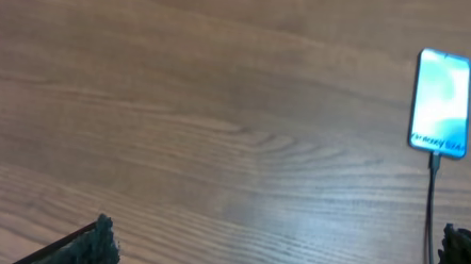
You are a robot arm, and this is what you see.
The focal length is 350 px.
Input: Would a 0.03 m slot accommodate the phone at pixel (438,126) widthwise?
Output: No
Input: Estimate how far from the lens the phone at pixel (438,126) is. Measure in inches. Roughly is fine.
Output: 18 in
